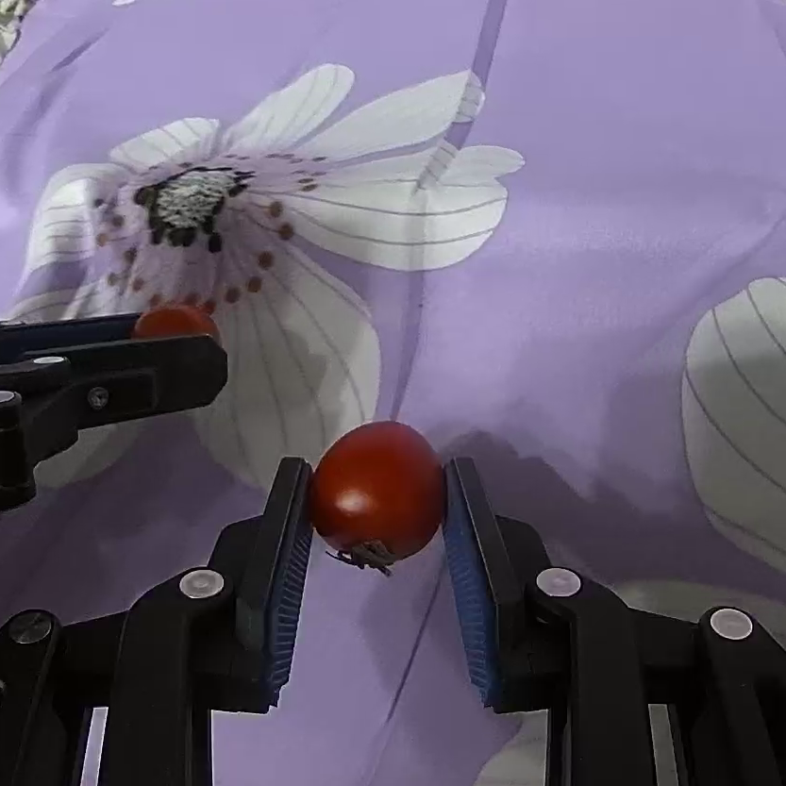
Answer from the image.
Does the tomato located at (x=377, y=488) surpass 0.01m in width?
Yes
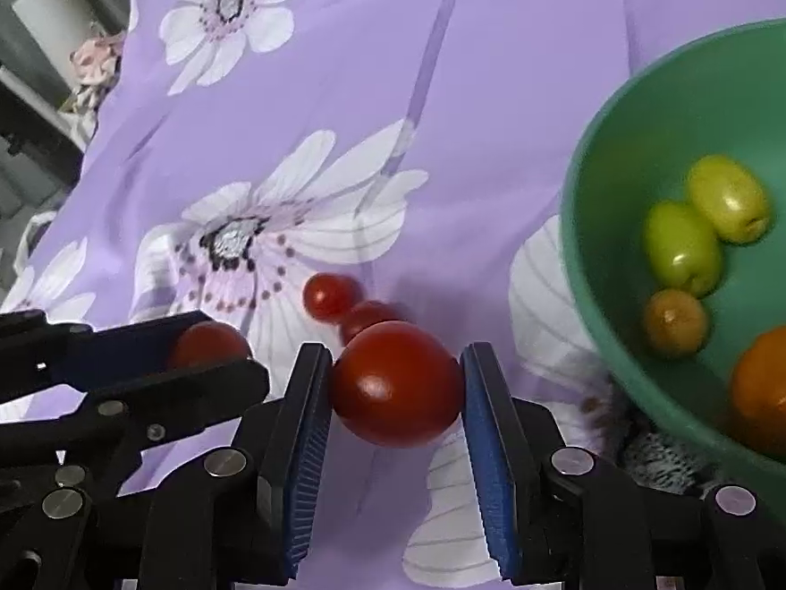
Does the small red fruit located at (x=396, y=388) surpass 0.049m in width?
No
